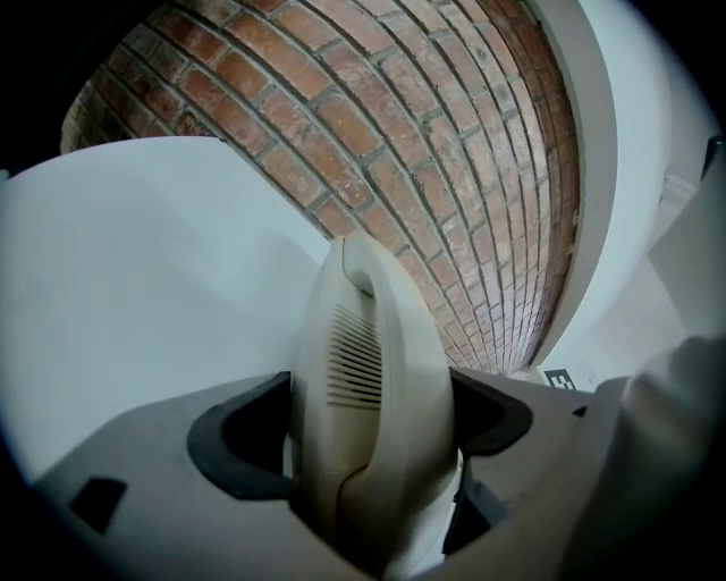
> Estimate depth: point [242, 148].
Roughly 7.5in.
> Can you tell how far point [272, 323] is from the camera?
Its depth is about 4.9in.
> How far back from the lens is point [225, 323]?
Depth: 3.6in.
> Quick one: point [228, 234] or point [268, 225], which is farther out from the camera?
Point [268, 225] is further.
